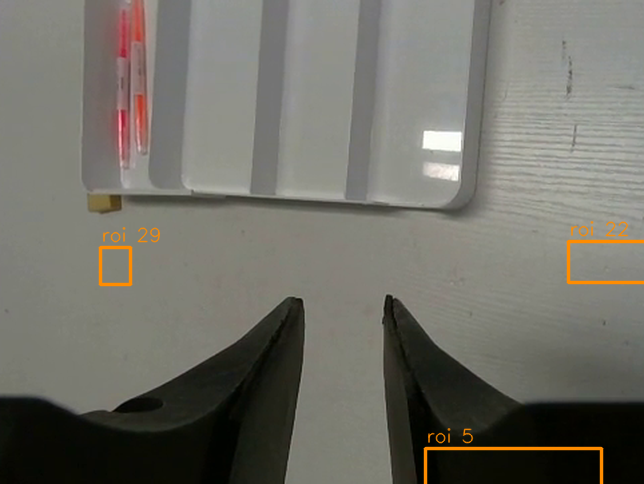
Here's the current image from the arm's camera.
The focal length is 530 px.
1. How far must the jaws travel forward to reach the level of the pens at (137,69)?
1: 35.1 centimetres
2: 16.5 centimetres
1
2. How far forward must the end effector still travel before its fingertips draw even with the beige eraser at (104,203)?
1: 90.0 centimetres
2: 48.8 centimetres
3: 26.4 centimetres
3
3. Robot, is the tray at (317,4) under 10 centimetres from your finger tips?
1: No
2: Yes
1
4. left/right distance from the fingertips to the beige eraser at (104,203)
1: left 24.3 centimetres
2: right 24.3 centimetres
1
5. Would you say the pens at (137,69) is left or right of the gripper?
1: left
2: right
1
